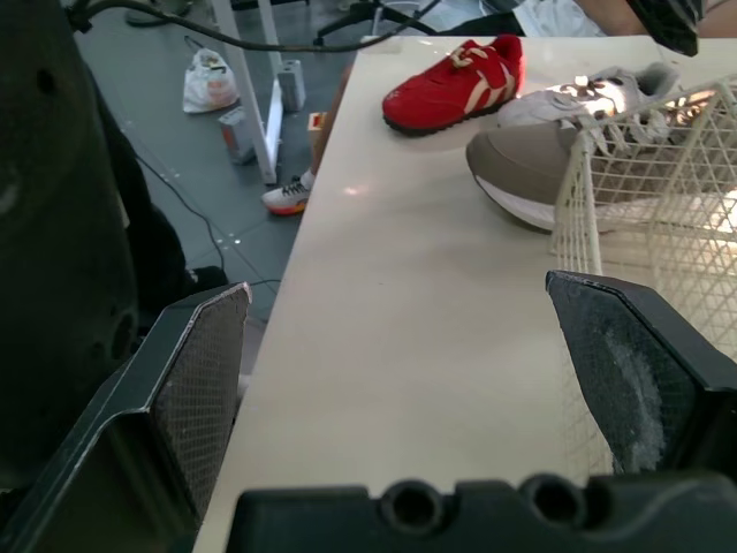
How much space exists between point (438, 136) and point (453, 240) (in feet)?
0.51

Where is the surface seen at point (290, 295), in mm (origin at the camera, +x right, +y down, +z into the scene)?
(-60, 17, 349)

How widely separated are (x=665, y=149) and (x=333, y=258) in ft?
0.82

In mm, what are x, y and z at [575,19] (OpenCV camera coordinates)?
(448, -547, 943)

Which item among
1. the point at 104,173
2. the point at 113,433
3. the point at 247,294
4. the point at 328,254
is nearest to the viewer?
the point at 113,433

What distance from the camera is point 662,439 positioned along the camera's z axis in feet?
0.21

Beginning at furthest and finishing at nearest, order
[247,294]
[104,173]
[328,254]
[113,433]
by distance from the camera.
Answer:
[328,254] → [104,173] → [247,294] → [113,433]

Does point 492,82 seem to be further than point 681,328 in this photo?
Yes

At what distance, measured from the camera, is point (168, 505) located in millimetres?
66

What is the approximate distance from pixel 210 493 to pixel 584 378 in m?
0.07

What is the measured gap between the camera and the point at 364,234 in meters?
0.39

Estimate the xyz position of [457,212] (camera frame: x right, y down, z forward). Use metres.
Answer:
(0.080, -0.054, 0.393)

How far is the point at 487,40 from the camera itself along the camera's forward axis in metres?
0.55

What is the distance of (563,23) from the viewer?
3.063ft

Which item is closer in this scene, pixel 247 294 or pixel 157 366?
pixel 157 366

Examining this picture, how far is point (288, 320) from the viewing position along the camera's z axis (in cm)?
33.3

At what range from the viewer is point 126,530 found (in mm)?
60

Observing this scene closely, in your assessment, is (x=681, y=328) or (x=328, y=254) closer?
(x=681, y=328)

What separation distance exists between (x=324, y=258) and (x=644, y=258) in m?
0.25

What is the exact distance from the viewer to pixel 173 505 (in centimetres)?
6.6

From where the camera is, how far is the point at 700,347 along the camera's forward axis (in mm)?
64

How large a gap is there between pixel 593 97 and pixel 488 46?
0.427 ft

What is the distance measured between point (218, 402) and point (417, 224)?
0.32 meters
